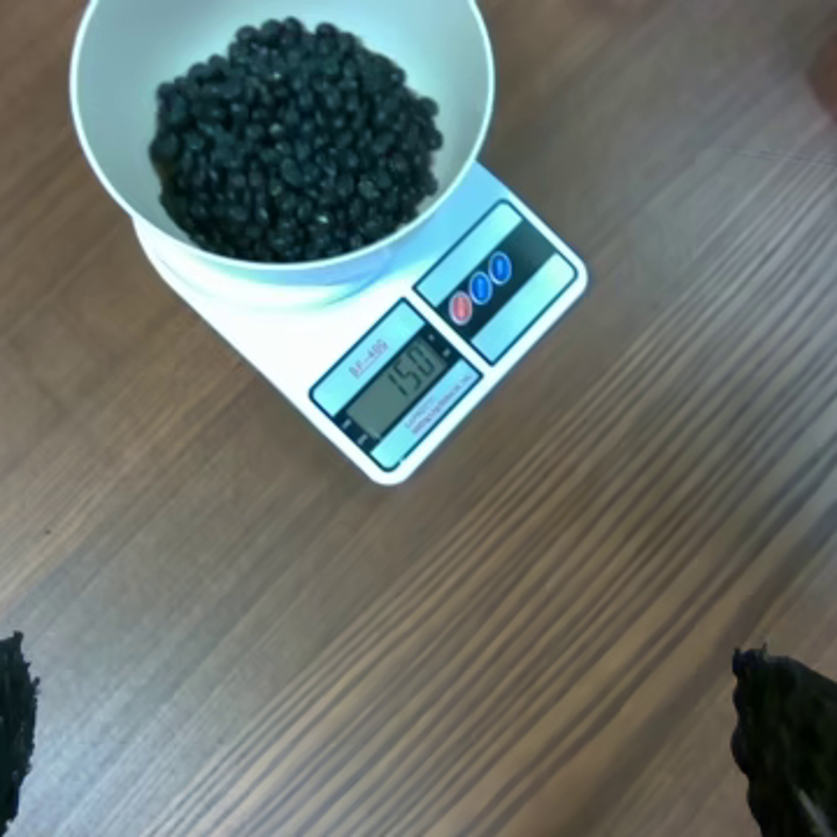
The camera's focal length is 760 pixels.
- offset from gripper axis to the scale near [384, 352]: Left 1 cm, down 6 cm.
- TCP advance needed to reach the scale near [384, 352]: 27 cm.
